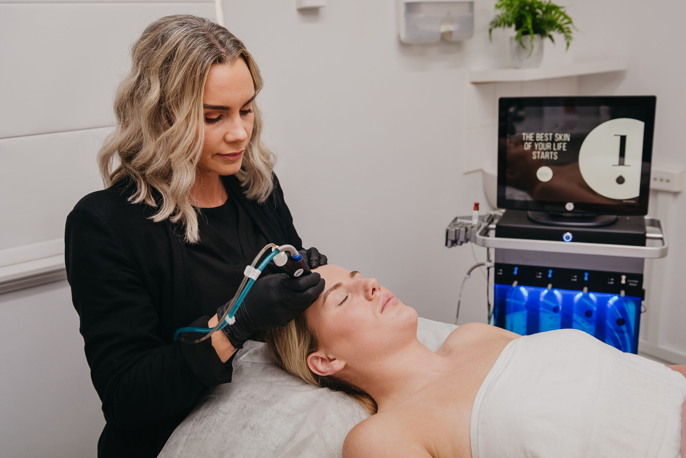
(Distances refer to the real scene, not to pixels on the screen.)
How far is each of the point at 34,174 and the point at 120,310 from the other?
2.09 feet

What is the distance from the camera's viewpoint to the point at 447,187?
2.49 meters

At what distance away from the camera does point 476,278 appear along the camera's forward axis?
2744mm

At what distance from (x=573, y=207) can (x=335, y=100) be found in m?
0.96

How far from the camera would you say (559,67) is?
2.29m

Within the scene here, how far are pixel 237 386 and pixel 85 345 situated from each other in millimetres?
338

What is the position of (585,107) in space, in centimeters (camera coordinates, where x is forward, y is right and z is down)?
(159, 74, -37)

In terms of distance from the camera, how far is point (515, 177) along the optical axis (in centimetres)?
172

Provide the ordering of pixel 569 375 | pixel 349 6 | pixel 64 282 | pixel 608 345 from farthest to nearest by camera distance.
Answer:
1. pixel 349 6
2. pixel 64 282
3. pixel 608 345
4. pixel 569 375

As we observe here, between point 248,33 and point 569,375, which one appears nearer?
point 569,375

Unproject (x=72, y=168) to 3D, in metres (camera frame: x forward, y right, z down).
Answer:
(1.52, -0.79, -0.18)

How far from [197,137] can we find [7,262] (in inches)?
29.3

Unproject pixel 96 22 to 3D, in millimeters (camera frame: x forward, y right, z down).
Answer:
(1498, -713, -598)

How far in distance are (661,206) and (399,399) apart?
6.24ft

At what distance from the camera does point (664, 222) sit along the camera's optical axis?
7.98 feet

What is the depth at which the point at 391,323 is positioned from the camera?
1.24 m

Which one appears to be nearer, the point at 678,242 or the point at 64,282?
the point at 64,282

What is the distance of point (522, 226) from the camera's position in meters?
1.66

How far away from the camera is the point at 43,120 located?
1.45 m

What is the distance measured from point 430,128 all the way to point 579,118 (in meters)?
0.83

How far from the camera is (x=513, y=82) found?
2535mm

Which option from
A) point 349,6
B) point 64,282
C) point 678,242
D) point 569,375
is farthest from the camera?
point 678,242
